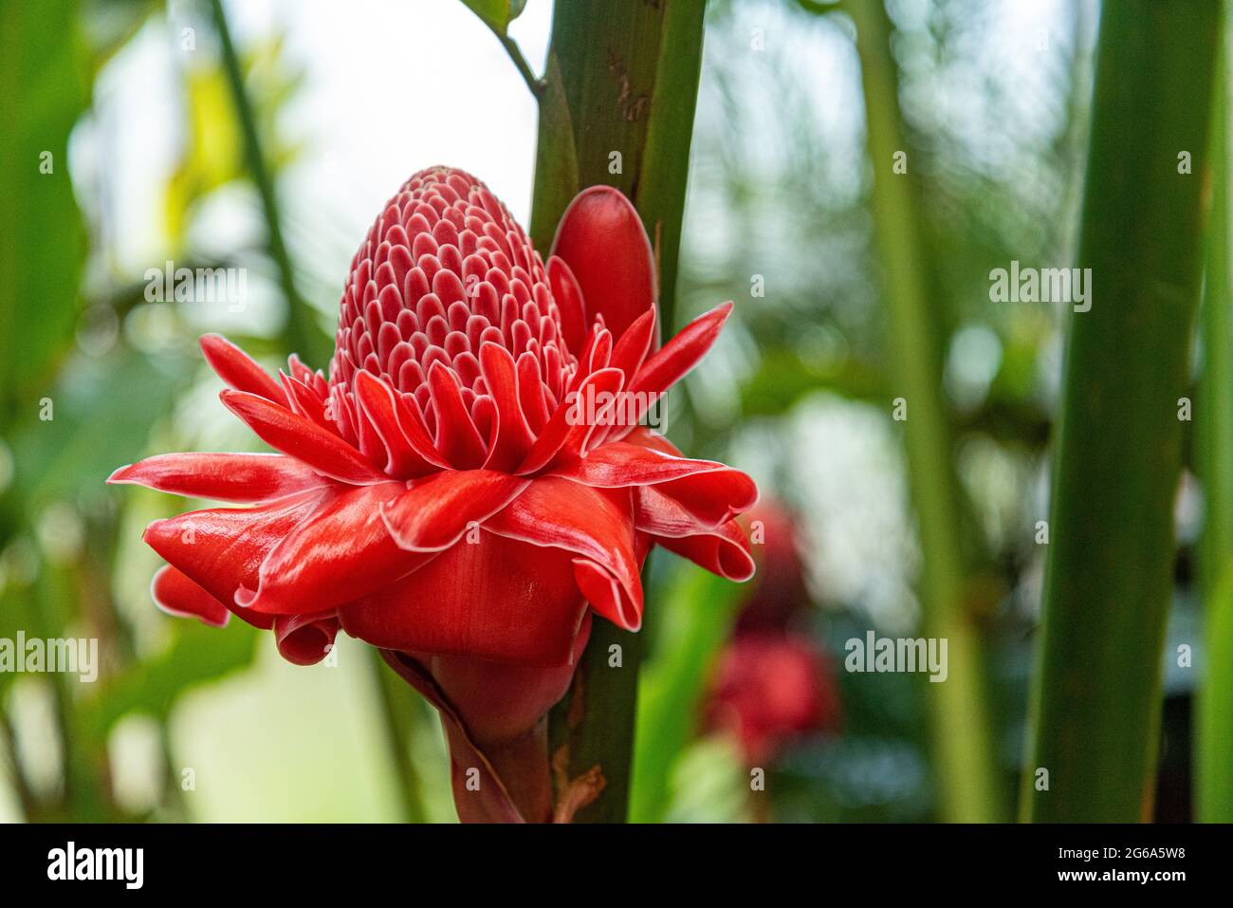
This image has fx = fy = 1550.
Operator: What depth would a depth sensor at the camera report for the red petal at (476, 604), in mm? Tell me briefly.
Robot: Roughly 356 mm.
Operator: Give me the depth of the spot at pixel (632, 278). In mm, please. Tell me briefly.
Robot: Close to 394 mm.
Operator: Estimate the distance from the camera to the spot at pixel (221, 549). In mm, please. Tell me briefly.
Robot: 368 mm.
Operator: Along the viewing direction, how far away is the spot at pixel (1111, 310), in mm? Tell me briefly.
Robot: Roughly 412 mm.
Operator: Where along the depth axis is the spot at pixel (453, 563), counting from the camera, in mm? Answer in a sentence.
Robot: The depth is 360 mm.
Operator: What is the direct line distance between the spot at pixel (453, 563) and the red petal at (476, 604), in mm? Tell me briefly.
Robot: Best guess: 12 mm.
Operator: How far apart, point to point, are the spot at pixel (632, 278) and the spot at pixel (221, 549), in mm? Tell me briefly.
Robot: ~122 mm
